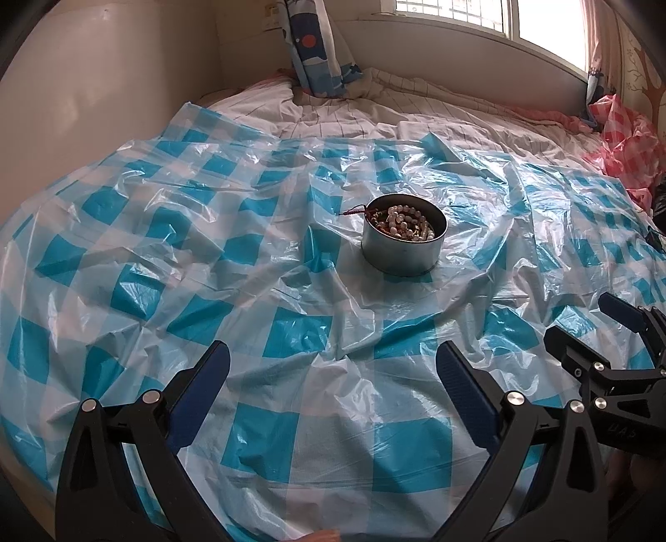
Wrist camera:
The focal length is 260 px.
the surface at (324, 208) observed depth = 34 cm
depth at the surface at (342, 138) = 56 cm
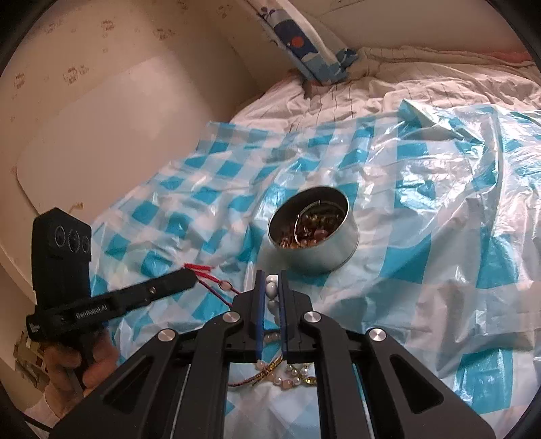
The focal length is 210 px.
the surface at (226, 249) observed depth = 33 cm
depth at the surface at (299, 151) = 47 cm
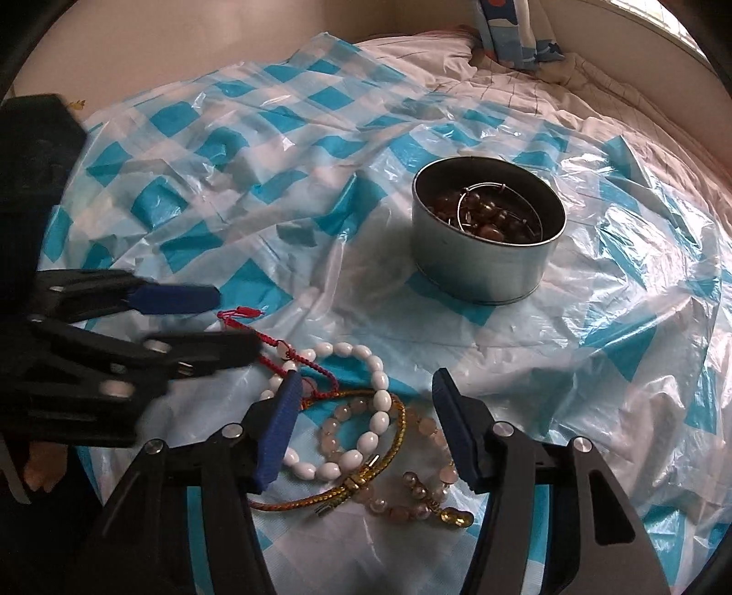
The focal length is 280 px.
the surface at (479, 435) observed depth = 7 cm
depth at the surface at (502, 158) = 25 cm
